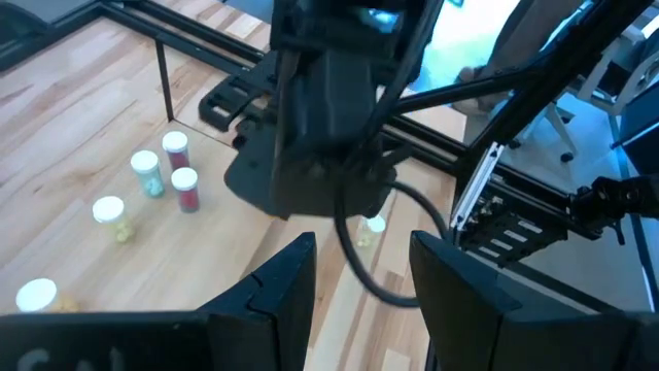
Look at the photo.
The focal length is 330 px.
Distance the end effector must still advance to come level with the white cap seen at (183,175)? (in cm)
around 24.7 centimeters
I'm aiming for the white cap seen at (183,175): left or right from here?
left
